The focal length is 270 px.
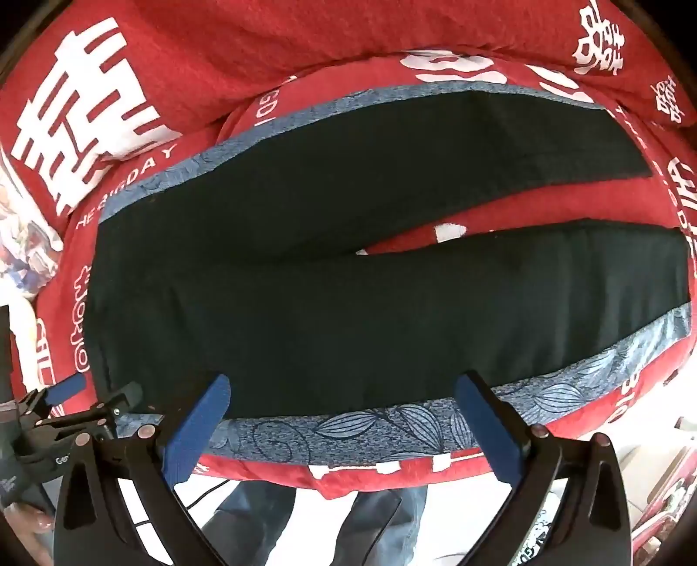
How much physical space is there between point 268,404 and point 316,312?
0.097 metres

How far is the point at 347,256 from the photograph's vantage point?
20.5 centimetres

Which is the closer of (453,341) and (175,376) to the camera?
(453,341)

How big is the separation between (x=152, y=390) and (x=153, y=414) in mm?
33

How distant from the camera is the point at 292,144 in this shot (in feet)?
0.793

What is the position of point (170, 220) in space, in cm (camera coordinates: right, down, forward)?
(-19.6, -8.8, 25.4)

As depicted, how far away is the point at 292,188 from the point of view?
0.232 m

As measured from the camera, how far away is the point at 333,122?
0.769 ft

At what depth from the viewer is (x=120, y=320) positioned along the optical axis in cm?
25.1

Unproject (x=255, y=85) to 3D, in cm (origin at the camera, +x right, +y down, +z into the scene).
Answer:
(-12.0, -29.6, 27.3)

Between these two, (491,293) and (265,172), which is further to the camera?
(265,172)

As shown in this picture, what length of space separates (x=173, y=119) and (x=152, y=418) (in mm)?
405

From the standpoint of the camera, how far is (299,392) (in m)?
0.215

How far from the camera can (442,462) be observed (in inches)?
8.07

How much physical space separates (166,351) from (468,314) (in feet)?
0.959

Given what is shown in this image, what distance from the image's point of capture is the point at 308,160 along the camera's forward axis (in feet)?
0.766

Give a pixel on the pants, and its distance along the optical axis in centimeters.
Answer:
(348,314), 20.4 centimeters

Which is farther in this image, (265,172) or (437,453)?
(265,172)

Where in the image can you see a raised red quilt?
(261, 52)
